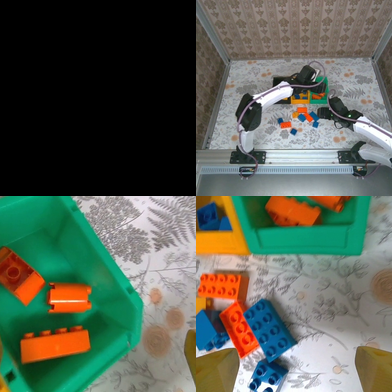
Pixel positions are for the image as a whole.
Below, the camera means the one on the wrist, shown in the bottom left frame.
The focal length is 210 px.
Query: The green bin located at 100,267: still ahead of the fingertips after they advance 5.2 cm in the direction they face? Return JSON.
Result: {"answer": true}
